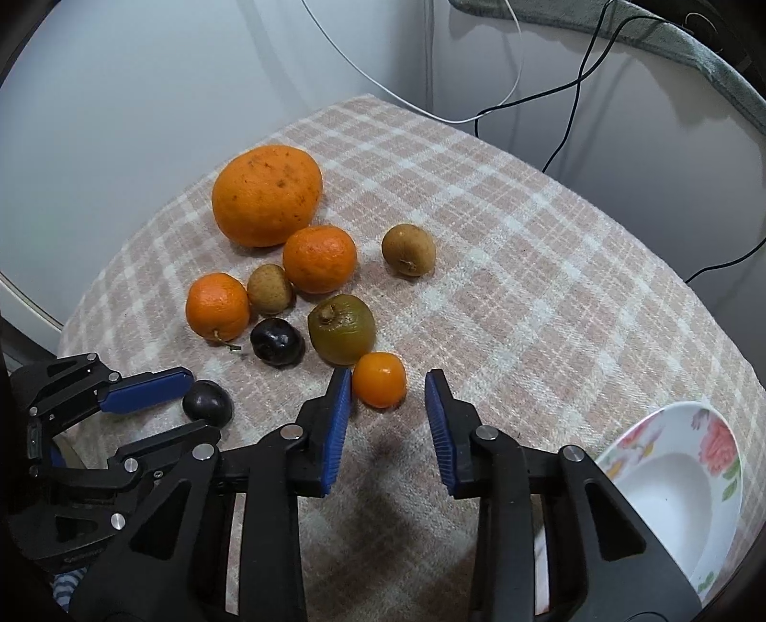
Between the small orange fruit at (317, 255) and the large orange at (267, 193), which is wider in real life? large orange
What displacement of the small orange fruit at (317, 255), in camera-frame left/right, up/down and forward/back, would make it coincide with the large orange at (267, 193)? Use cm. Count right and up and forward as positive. [-3.3, +3.9, +0.9]
